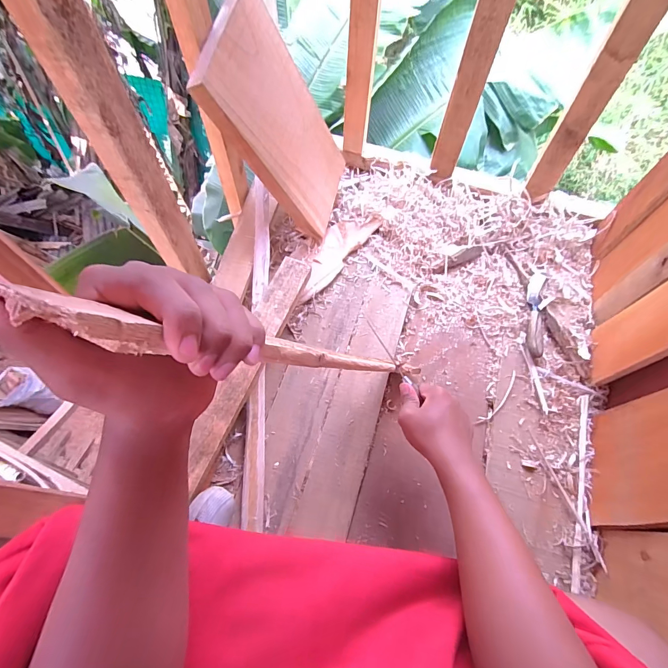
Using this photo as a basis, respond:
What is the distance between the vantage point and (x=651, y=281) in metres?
0.56

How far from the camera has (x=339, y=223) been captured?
77.1 centimetres

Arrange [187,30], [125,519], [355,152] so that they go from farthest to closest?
[355,152]
[187,30]
[125,519]

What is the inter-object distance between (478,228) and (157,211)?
0.59m

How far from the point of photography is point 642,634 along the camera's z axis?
0.32 m

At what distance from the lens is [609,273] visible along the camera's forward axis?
0.68 metres

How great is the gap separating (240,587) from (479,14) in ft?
2.69

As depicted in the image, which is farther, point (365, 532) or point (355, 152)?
point (355, 152)

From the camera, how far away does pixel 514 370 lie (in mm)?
635

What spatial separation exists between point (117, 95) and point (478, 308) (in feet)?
2.05

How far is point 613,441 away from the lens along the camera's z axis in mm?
516

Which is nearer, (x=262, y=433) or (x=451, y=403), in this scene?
(x=451, y=403)

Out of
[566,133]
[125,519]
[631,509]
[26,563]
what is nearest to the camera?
[125,519]

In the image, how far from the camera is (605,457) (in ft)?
1.72

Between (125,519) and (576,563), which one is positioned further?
(576,563)

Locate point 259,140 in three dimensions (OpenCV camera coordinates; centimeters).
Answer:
(-11.4, -29.2, 56.8)

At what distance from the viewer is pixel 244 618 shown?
0.996ft

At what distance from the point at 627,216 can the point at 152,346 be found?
2.744 feet

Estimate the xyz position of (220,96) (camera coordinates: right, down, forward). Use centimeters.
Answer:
(-15.1, -31.2, 50.1)

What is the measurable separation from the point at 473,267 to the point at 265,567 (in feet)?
2.13

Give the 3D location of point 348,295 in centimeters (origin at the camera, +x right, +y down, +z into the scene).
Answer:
(2.9, -7.2, 70.9)

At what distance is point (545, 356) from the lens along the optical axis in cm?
64.8

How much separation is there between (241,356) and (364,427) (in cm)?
41.9
